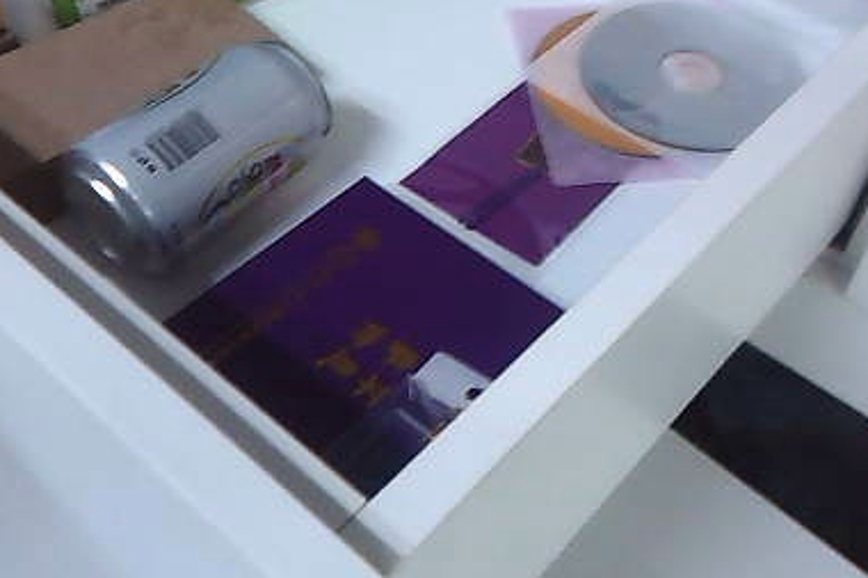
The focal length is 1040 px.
What would the can at pixel (167,172) measure tip to tip (m)? Tell me briefly.
Around 0.127 m long.
How wide must the gripper open to fit around the can at pixel (167,172) (m)? Tell me briefly.
Something like 0.059 m.
Of the disc at pixel (684,74) and the can at pixel (167,172), which lies nearer to the camera? Tell me briefly.
The nearer one is the can.
What is the depth value of the purple booklet at pixel (364,330) (m)? Tell me briefly.
Roughly 0.432 m from the viewpoint.
